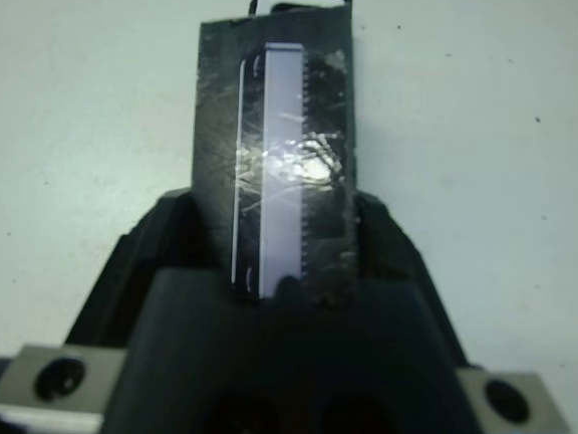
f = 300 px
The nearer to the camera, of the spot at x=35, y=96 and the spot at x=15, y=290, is the spot at x=15, y=290.
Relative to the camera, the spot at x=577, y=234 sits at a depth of 15 centimeters.
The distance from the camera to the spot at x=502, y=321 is 14 centimeters.
